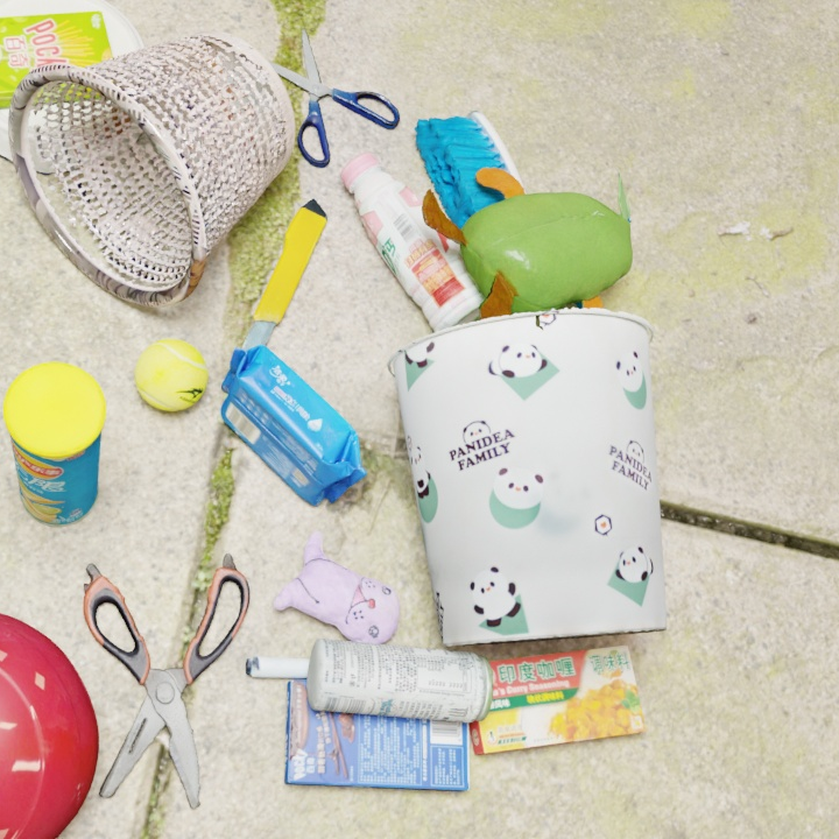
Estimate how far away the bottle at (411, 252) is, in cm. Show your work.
Edges: (351, 160), (468, 320)
True size across the line of sight: about 19.6 cm
Apparent size = sqrt((468 - 351)^2 + (320 - 160)^2) = 198 px
Focal length: about 1070 px
Depth = focal length * true size / apparent size = 1070 * 19.6 / 198 = 105.9 cm
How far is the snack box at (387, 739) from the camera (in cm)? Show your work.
Edges: (286, 733), (468, 740)
True size across the line of sight: about 15.4 cm
Apparent size = sqrt((468 - 286)^2 + (740 - 733)^2) = 182 px
Depth = focal length * true size / apparent size = 1070 * 15.4 / 182 = 90.5 cm
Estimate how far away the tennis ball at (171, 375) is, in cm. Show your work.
Edges: (134, 375), (208, 375)
True size across the line of sight: about 6.7 cm
Apparent size = 208 - 134 = 74 px
Depth = focal length * true size / apparent size = 1070 * 6.7 / 74 = 96.9 cm
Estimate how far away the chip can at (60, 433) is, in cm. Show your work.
Edges: (54, 362), (54, 525)
True size across the line of sight: about 12.9 cm
Apparent size = 525 - 362 = 163 px
Depth = focal length * true size / apparent size = 1070 * 12.9 / 163 = 84.7 cm
